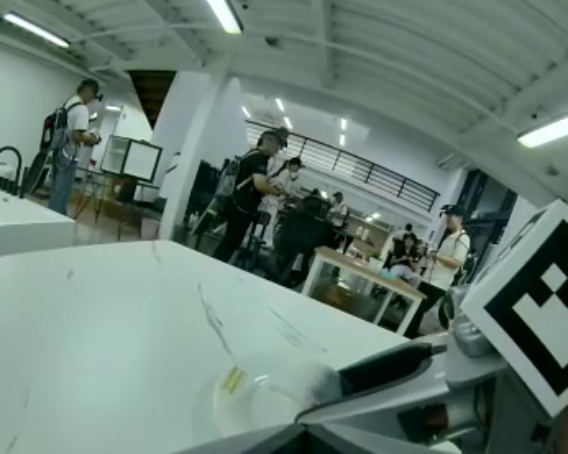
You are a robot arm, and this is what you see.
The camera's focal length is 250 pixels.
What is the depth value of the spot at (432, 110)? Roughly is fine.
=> 2.9 m.
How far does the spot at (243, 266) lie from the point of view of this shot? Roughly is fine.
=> 3.0 m.
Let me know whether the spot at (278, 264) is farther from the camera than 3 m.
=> No.
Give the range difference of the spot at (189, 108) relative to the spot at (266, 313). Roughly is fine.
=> 3.7 m.
